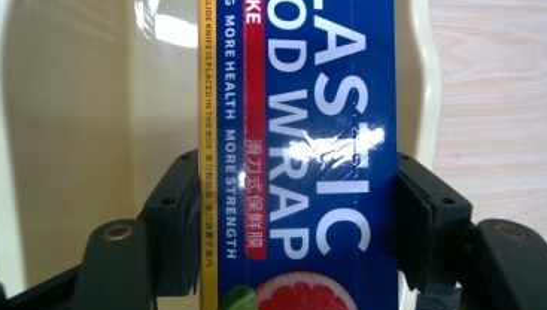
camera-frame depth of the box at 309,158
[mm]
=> 85
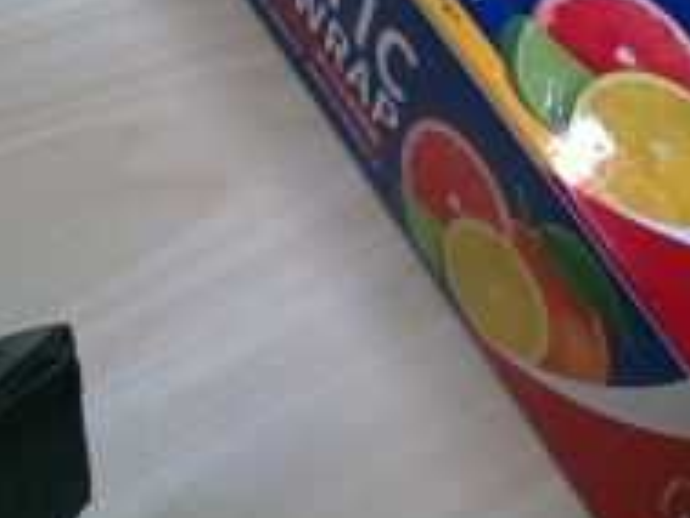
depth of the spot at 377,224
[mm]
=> 176
